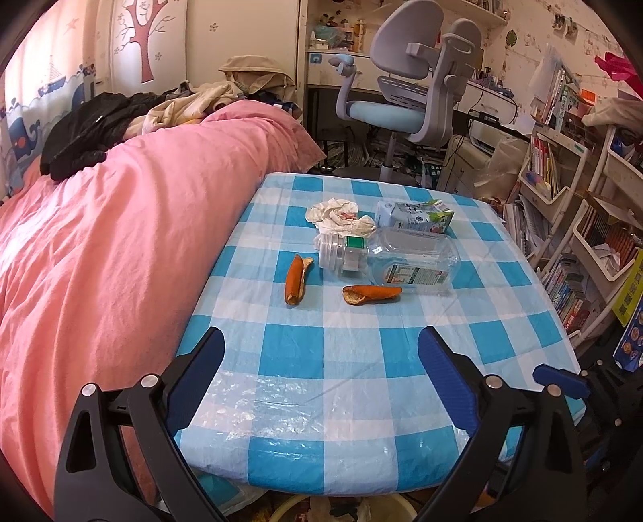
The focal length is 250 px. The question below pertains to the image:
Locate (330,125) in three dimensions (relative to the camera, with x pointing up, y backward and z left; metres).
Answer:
(0.993, -1.619, -0.076)

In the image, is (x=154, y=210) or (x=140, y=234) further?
(x=154, y=210)

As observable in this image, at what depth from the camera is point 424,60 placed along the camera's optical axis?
0.507m

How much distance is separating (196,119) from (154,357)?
2.520 feet

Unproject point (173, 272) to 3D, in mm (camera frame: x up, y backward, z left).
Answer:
(-11, -230, 156)

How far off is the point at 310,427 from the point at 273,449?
0.034 m

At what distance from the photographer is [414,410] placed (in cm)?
17.3

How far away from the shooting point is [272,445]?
0.147m

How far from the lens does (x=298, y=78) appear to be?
95.5 cm

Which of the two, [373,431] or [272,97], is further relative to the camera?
[272,97]

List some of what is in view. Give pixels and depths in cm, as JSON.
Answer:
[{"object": "crumpled tissue", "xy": [340, 214], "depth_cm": 34.0}, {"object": "plastic bottle", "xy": [392, 261], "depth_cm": 25.1}]

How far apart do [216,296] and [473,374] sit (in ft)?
0.807

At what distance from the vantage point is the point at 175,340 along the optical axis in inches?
7.89

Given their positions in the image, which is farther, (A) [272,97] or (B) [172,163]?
(A) [272,97]

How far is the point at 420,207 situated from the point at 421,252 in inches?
5.18

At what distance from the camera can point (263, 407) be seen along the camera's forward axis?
0.561 feet

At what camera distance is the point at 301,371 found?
0.200m

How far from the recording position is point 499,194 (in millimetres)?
894
